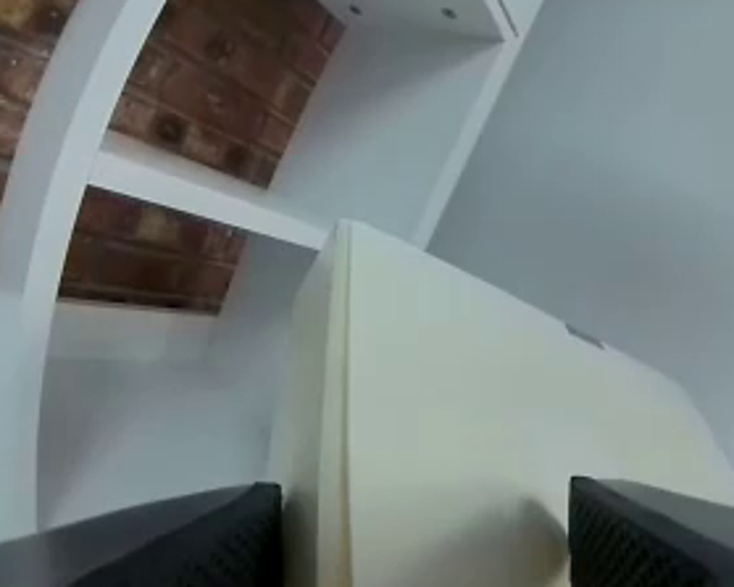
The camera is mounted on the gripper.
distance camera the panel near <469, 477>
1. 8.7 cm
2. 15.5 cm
1. 8.7 cm
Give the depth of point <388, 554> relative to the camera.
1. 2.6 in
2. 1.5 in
1. 2.6 in
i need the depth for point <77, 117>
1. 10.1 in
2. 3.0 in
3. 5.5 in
3. 5.5 in
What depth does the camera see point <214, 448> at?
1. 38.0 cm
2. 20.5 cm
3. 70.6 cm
1. 38.0 cm
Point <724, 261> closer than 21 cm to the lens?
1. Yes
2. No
2. No
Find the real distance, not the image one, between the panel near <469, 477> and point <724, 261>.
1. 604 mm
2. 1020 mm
1. 604 mm
